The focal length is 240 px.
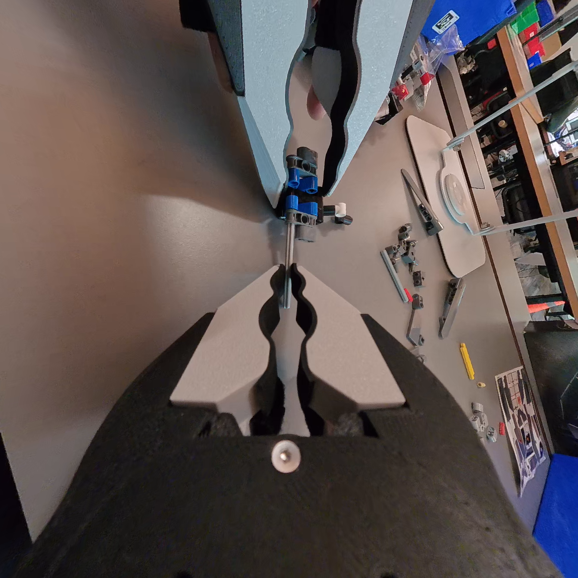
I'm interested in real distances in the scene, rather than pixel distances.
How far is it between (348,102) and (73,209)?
0.135m

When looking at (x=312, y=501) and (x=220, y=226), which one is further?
(x=220, y=226)

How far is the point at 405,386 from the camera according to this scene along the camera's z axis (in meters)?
0.068

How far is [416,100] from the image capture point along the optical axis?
34.3 cm

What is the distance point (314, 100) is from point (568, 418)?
0.664 m

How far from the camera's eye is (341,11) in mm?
102

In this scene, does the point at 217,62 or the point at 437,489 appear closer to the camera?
the point at 437,489

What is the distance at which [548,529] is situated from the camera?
319 mm

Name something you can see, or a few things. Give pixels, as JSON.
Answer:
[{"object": "grey axle", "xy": [289, 262]}]

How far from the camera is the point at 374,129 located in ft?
0.869

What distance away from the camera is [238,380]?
69 mm

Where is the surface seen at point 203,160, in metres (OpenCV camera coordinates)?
(-0.049, -0.074, 0.138)

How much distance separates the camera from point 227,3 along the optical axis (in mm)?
83

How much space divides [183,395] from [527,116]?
217.6 centimetres

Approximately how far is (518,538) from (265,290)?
9.2 centimetres

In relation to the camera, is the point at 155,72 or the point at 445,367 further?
the point at 445,367

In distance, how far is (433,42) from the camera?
450mm

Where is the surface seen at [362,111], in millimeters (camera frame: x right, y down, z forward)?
(38, -91, 125)
